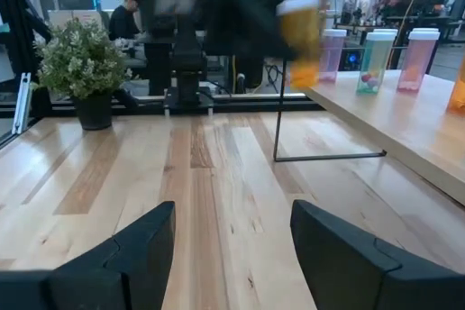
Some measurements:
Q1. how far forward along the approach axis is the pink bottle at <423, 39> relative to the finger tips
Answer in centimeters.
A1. Roughly 24.7 cm.

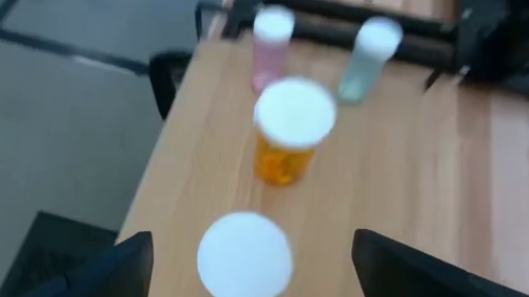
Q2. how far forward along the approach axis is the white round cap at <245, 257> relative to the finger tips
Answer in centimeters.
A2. Roughly 3.8 cm.

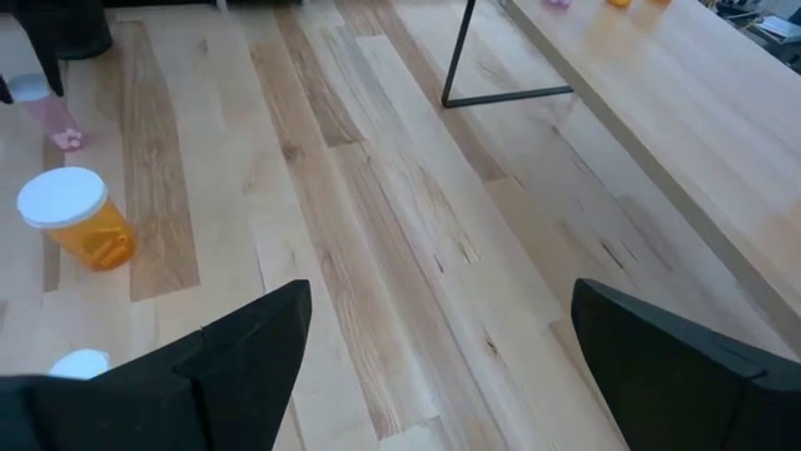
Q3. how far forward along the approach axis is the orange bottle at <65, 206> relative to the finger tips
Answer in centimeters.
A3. Roughly 14.0 cm.

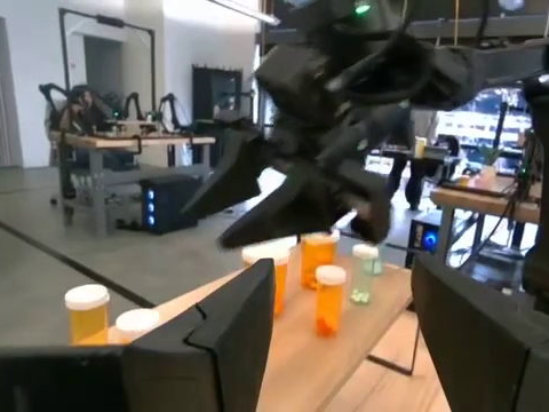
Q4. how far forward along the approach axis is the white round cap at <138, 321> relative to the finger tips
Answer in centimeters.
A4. Roughly 10.1 cm.

